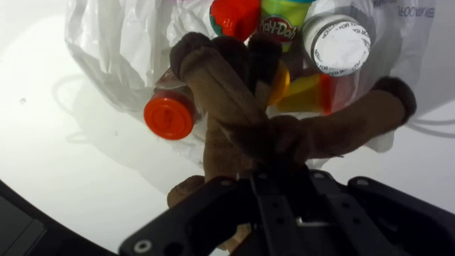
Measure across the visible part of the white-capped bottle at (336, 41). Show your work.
Actual span ~ 6.0 cm
Edges: (322, 13), (352, 73)
Span in pixels = sqrt((352 - 322)**2 + (73 - 13)**2) = 67 px
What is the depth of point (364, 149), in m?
0.346
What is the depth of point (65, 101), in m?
0.360
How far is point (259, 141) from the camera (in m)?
0.132
